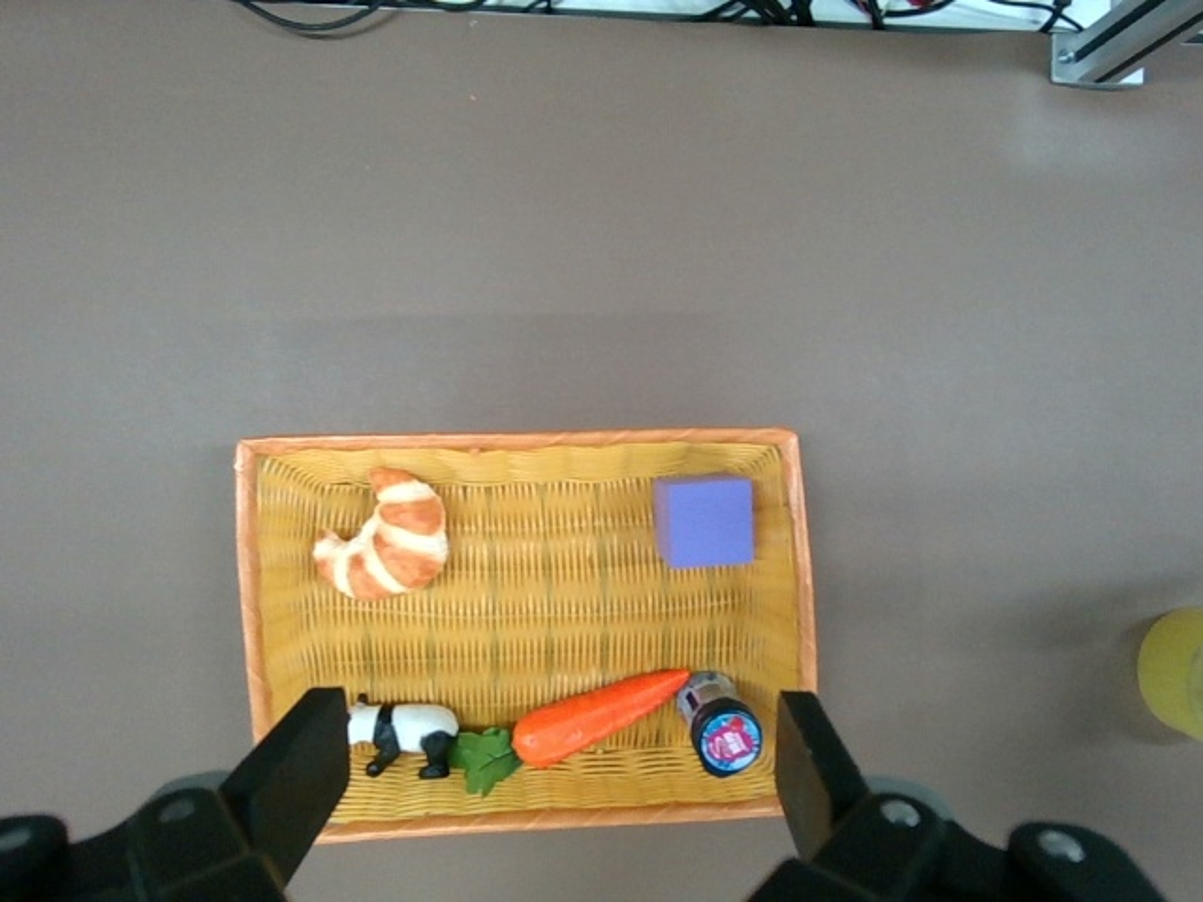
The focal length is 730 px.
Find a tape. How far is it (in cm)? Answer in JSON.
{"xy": [1175, 671], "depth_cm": 58.4}
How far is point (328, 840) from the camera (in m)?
0.506
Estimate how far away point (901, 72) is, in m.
0.597
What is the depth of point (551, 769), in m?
0.551
